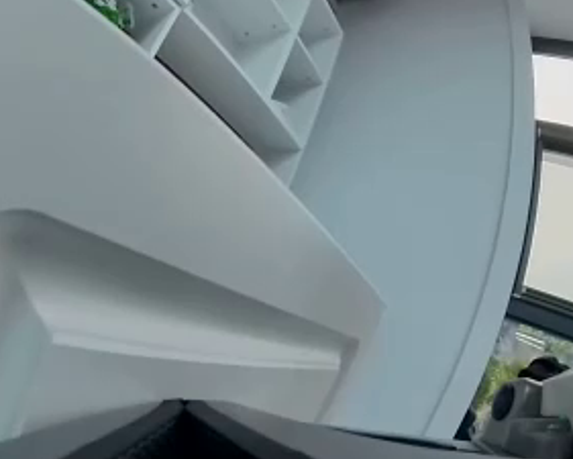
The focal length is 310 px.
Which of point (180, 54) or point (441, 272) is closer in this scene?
point (180, 54)

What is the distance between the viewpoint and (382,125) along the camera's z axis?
4.752 feet

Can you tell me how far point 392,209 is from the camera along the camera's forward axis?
4.235 feet

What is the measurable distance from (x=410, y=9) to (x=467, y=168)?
3.648 ft

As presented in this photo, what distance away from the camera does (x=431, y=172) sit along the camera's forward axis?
1.292 meters

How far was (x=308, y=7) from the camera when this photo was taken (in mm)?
1237

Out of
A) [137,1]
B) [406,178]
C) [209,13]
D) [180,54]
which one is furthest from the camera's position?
[406,178]

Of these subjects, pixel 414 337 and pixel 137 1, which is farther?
pixel 414 337

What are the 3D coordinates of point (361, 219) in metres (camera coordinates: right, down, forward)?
(0.309, -0.043, 1.313)

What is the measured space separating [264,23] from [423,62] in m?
0.892

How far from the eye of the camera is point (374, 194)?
4.383ft

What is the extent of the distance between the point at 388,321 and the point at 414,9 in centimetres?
173.5

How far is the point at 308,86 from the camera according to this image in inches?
51.90

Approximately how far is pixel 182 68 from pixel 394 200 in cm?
94.3

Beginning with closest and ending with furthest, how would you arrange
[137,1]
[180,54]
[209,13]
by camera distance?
[137,1]
[180,54]
[209,13]

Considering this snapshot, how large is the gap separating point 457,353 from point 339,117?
3.735ft

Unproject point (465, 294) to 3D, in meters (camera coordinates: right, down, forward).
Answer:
(0.649, 0.217, 1.090)

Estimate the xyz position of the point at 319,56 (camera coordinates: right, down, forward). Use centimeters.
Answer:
(17.9, -78.2, 136.5)

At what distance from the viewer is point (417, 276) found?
116.4 cm

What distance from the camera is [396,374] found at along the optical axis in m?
1.056

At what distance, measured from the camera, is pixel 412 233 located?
4.030 ft

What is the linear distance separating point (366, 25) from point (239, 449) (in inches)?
85.10

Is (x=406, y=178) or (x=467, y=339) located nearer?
(x=467, y=339)
